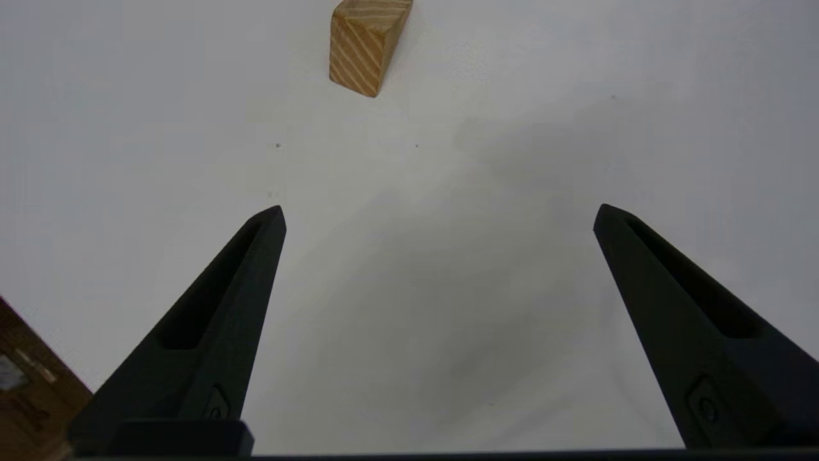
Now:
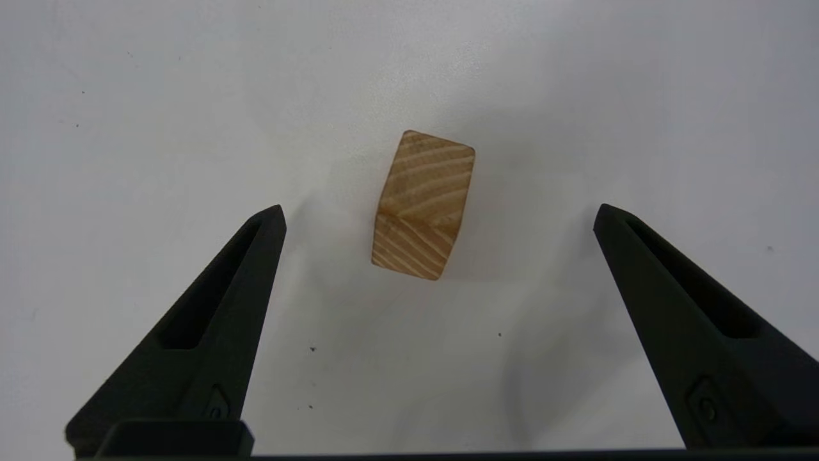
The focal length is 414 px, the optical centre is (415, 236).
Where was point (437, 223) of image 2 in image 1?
[371, 27]
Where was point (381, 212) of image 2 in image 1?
[335, 16]
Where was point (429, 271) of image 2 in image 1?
[369, 86]
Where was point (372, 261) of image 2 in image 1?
[330, 76]
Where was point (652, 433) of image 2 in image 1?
[523, 245]
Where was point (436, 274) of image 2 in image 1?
[375, 89]
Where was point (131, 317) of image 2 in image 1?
[145, 105]
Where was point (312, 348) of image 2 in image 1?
[277, 144]
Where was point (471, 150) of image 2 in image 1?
out of view
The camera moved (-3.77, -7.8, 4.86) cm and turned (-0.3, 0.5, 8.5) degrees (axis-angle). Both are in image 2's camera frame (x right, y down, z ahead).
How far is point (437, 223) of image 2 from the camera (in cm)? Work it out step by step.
Match in image 1: (371, 27)
Lens distortion: small
Without the rotation = (371, 27) rotated by (0.3, -0.5, -8.5) degrees = (337, 33)
Disparity in y = 33 − 223 = -190 px
Pixels from centre = 33 − 236 = -203 px
Depth = (focal length × move down − pixels from centre × move ahead) / disparity = (414 × (-7.8) − (-203) × 4.86) / (-190) = (-3229.2 − (-986.58)) / (-190) = -2242.62 / (-190) = 11.8 cm
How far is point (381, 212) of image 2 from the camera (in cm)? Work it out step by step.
Match in image 1: (335, 16)
Lens distortion: small
Without the rotation = (335, 16) rotated by (0.3, -0.5, -8.5) degrees = (299, 27)
Disparity in y = 27 − 212 = -185 px
Pixels from centre = 27 − 236 = -209 px
Depth = (focal length × move down − pixels from centre × move ahead) / disparity = (414 × (-7.8) − (-209) × 4.86) / (-185) = (-3229.2 − (-1015.74)) / (-185) = -2213.46 / (-185) = 12.0 cm
